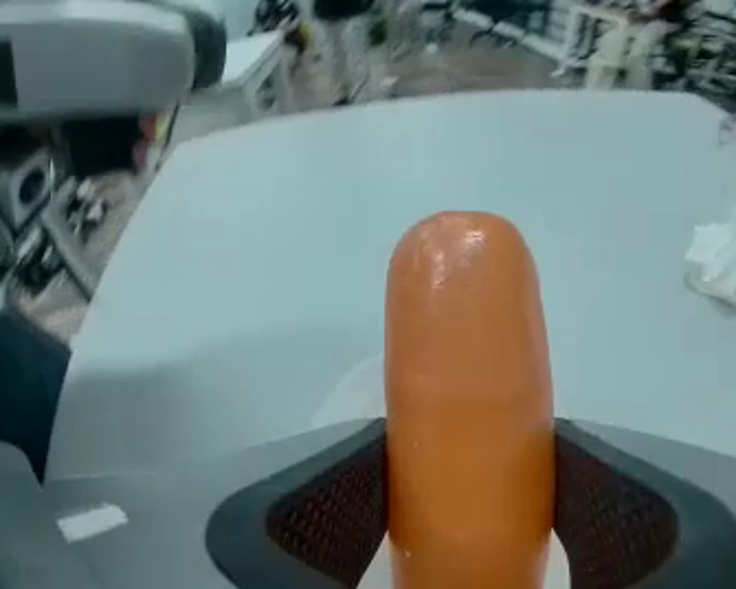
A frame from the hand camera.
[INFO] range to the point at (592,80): 173.1cm.
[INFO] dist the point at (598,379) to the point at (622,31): 273.8cm.
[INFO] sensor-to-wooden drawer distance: Wooden drawer not visible.
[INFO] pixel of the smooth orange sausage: (471,407)
